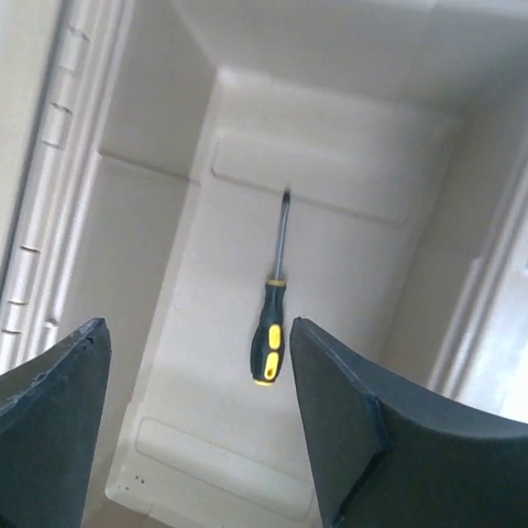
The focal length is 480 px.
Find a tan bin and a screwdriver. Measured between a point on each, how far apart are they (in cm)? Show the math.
Tan bin: pixel (354, 133), depth: about 37.0 cm
Screwdriver: pixel (268, 320), depth: about 39.2 cm
Offset in the image plane: about 16.2 cm
Depth offset = 39.2 - 37.0 = 2.2 cm
Total distance = sqrt(offset in the image plane^2 + depth offset^2) = sqrt(16.2^2 + 2.2^2) = 16.3 cm
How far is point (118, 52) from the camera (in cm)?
25.0
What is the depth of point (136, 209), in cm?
32.2
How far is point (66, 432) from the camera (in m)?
0.101
